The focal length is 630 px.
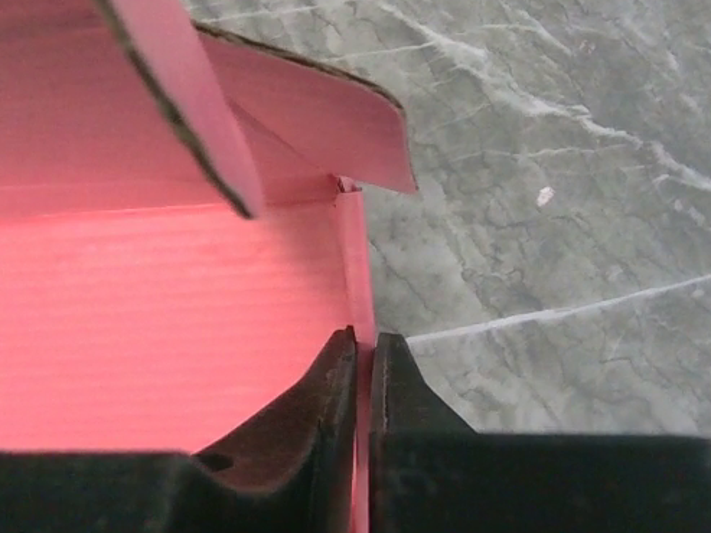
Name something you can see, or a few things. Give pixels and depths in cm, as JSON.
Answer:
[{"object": "paper box", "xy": [107, 311], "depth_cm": 18.3}]

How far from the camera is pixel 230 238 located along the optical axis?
0.570ft

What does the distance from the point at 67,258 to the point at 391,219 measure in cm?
9.3

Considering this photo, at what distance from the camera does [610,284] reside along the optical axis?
0.582 feet

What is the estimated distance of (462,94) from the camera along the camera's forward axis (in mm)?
170

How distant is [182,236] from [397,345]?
8.3 centimetres

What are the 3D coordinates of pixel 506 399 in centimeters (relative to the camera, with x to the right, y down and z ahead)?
(4.4, 3.9, 18.1)

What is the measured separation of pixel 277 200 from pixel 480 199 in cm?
5.6

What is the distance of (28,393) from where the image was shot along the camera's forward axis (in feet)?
0.60

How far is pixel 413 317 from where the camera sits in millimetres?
178

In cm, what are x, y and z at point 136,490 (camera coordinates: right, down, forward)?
(-1.1, 1.2, 3.3)

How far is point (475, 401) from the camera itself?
181mm

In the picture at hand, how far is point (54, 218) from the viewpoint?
180mm

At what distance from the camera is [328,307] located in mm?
172

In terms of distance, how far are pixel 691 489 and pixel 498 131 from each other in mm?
150
